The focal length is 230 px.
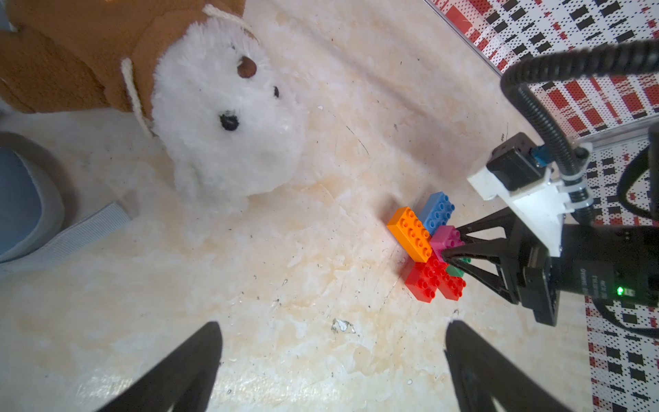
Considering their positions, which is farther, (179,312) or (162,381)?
(179,312)

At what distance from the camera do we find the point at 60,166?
0.17 m

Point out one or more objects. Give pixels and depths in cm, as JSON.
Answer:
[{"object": "white teddy bear", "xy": [228, 124], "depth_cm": 15.7}]

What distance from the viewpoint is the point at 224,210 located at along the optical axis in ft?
0.64

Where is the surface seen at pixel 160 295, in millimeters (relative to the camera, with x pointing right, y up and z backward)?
(-144, -72, -193)

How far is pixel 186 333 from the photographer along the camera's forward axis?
0.648 feet

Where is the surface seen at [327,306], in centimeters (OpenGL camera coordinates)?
(-0.6, -10.8, -26.0)

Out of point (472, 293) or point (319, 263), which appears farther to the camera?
point (472, 293)

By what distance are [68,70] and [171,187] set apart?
0.309 ft

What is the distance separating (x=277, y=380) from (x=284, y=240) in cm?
12.7

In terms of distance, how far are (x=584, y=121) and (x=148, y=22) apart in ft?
3.25

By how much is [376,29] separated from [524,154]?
307mm

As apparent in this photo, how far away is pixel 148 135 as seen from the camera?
182 mm

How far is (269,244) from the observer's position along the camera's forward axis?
24.1cm

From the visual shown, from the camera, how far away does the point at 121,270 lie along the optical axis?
0.18m

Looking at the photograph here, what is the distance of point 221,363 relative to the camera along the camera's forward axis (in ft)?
0.68

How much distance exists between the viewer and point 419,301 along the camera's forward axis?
32.4cm

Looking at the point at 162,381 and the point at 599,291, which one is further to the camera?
the point at 599,291
